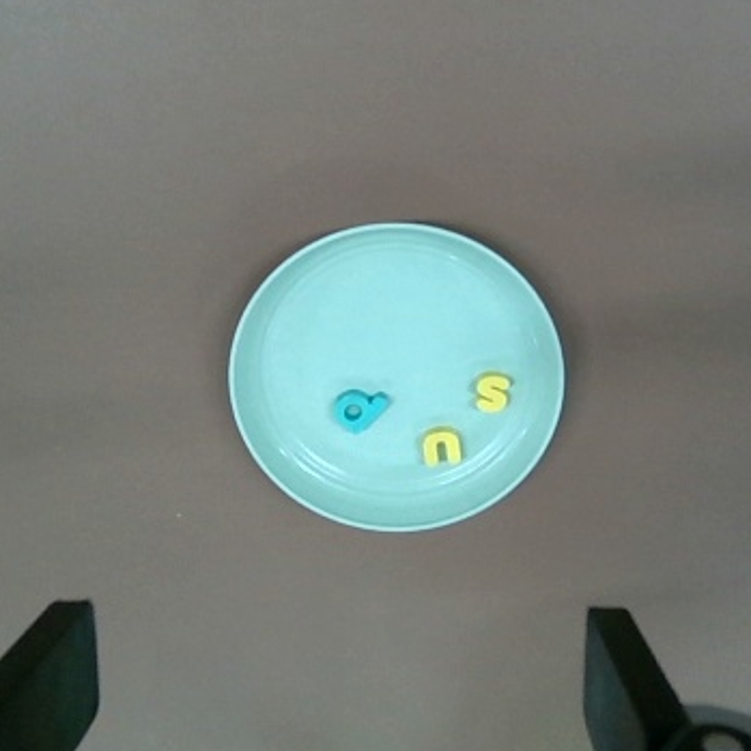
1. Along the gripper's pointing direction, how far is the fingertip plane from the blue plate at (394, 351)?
347 millimeters in the pointing direction.
